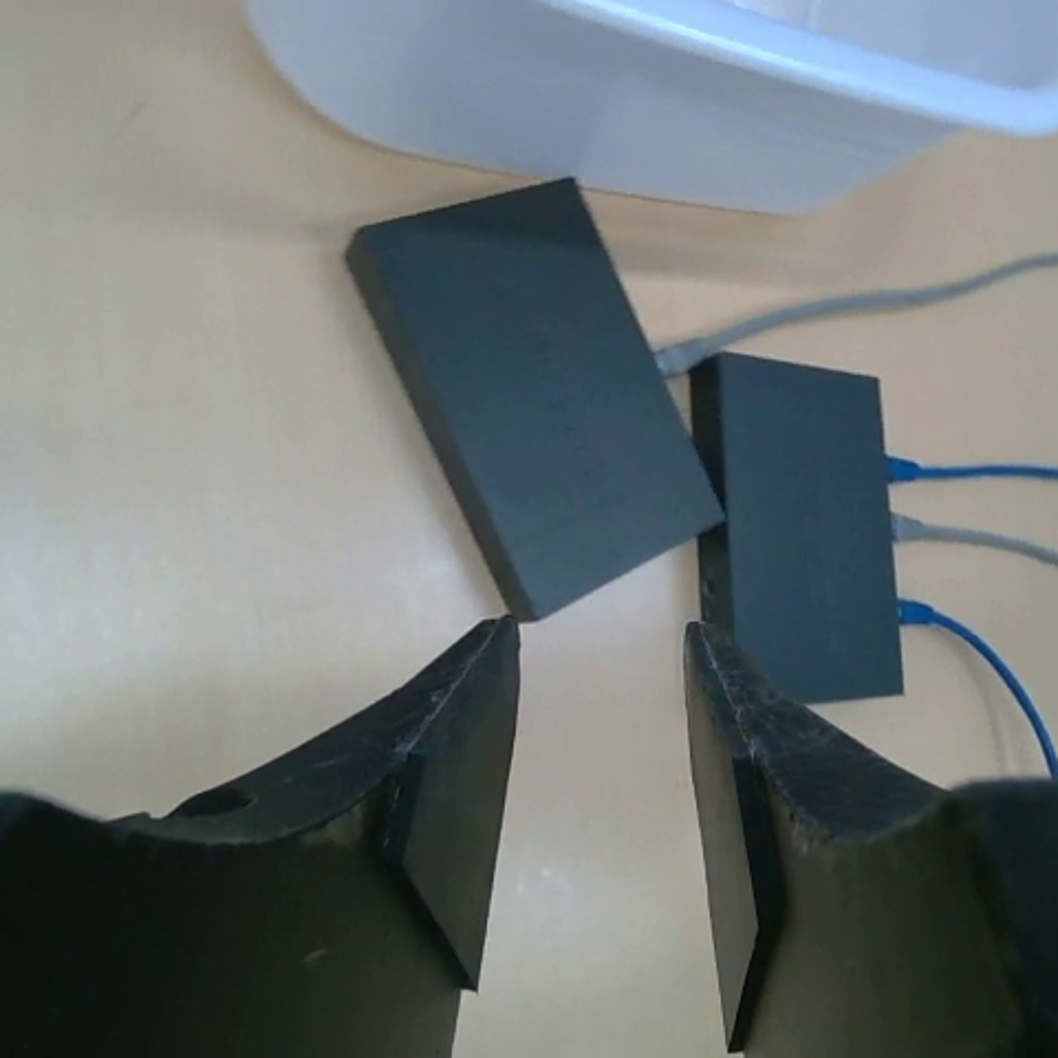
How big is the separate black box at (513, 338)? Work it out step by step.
Real size ≈ 15.6 cm
Edges: (454, 206), (621, 574)
Size in pixels = √((621 − 454)² + (574 − 206)²) = 404 px
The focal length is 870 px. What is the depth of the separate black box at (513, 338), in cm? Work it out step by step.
Distance from the camera = focal length × real size ÷ size in pixels = 870 × 15.6 ÷ 404 = 33.6 cm
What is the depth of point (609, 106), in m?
0.304
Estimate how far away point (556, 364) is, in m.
0.344
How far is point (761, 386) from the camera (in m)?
0.396
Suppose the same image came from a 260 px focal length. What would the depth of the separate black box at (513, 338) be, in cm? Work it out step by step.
Distance from the camera = focal length × real size ÷ size in pixels = 260 × 15.6 ÷ 404 = 10.0 cm
